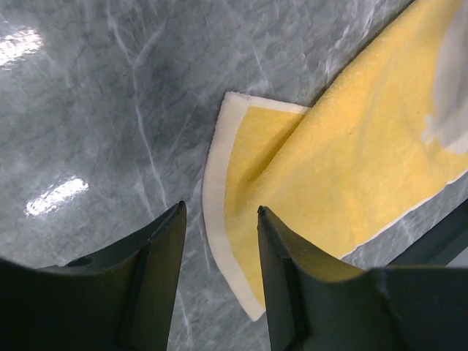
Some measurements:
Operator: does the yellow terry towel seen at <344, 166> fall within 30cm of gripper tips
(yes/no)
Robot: Yes.
